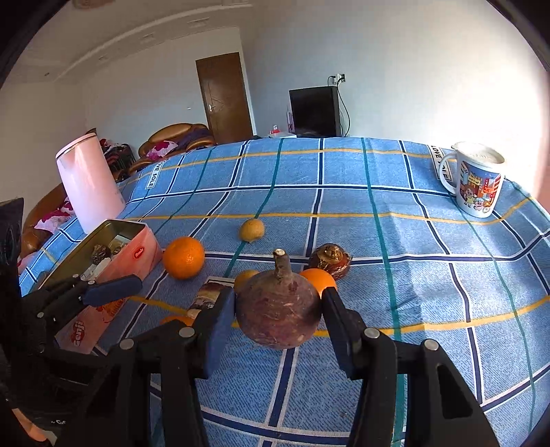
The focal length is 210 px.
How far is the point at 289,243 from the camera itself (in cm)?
23.0

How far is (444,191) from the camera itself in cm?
26.8

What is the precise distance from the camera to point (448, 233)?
19.9cm

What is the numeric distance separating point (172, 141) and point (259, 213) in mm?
3599

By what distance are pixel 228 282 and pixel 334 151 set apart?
0.28 m

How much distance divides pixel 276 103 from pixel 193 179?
2800mm

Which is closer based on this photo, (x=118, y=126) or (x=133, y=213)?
(x=133, y=213)

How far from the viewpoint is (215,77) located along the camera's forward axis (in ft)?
10.27

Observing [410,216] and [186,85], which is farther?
[186,85]

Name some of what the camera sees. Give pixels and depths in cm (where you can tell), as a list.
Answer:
- stem (281, 267): 10.6 cm
- pink jug (89, 182)
- printed mug (476, 184)

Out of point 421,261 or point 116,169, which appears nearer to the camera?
point 421,261

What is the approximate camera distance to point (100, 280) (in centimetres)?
15.6

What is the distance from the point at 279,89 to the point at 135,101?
281.9 cm

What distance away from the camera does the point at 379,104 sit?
1.05 m

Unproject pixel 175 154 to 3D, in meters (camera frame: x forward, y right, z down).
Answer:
(2.744, -1.527, -1.244)

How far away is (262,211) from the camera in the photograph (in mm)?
288

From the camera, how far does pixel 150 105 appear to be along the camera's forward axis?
9.500 feet

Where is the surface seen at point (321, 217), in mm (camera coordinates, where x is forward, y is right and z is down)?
(257, 55, -24)
